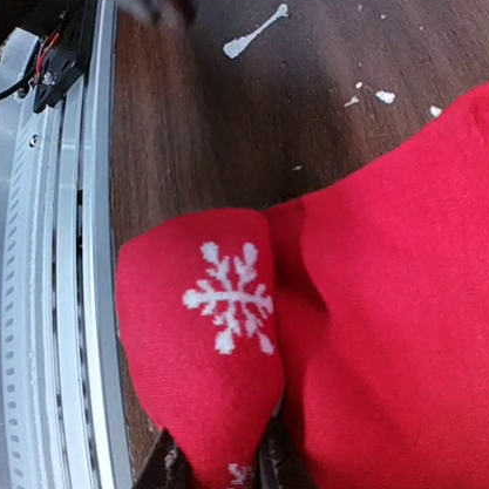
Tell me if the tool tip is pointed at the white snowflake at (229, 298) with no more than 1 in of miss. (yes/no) no
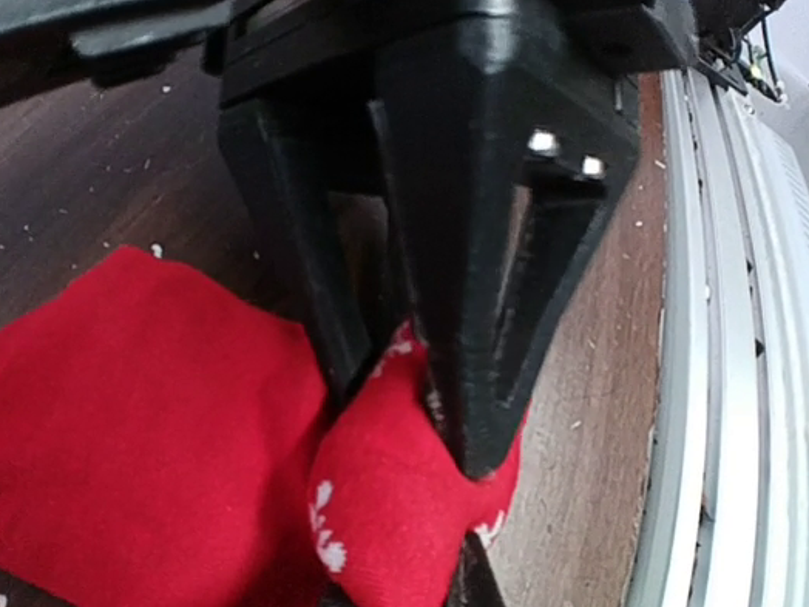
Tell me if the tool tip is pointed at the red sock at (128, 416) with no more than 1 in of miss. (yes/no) no
